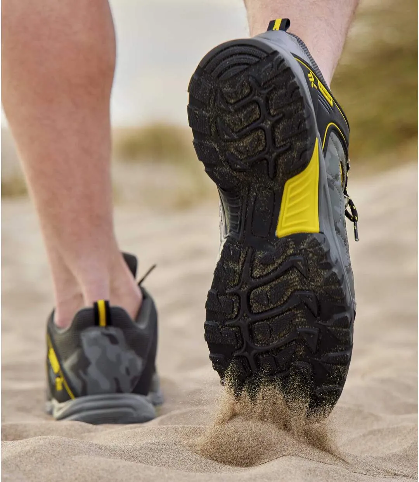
Question: In this image, which is closer: the shoelace seen at <351, 205> or the shoe upper seen at <103, 352>?
Answer: I'd say the shoelace.

Question: Let me know the depth of the black hiking shoe seen at <277, 218>.
Answer: The depth is 68.5 cm.

Question: depth from camera for the yellow midsole accent seen at <300, 201>
Answer: I'd estimate 68.2 cm.

Question: So how far away from us is point <257, 274> in this picture?
Answer: Depth: 68.5 cm.

Question: is point <234, 198> closer than 40 cm to the camera
Answer: nope

Question: need distance the black hiking shoe seen at <277, 218> to the shoe upper seen at <103, 352>
Answer: The distance is about 27.5 cm.

